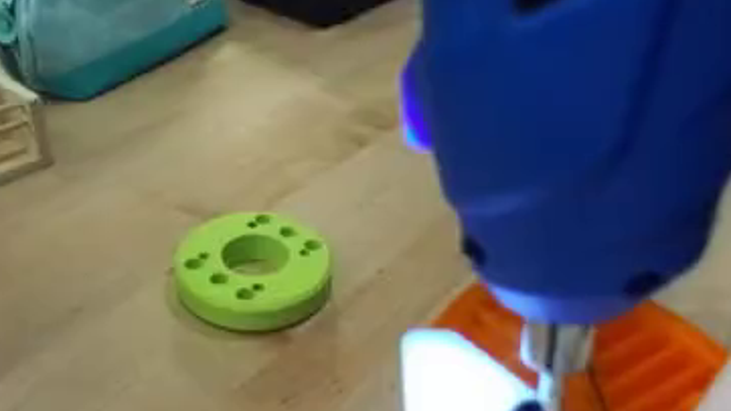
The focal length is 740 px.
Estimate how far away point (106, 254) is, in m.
0.437
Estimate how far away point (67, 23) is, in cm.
55.7
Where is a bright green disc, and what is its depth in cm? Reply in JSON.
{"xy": [252, 268], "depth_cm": 43.5}
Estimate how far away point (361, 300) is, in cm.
42.7
